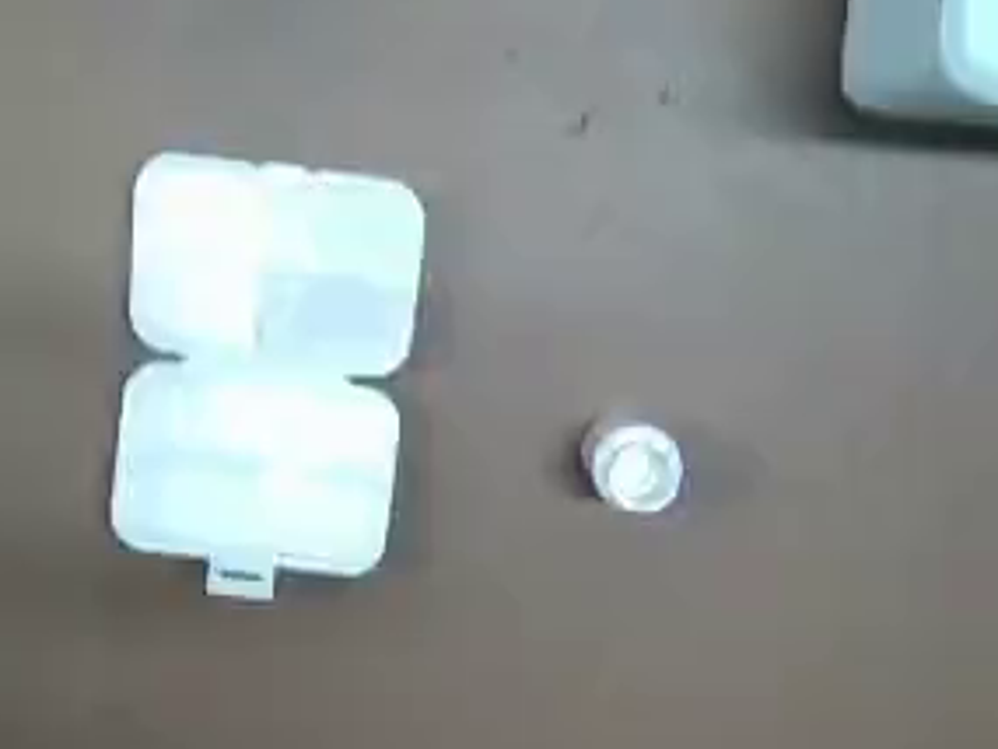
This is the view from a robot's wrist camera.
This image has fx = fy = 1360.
check: width of the small white bottle < 2 inches? Answer: yes
Between the small white bottle at [635, 467] and the open white pill box at [260, 369], what's the distance, in inches? Answer: about 5.9 inches
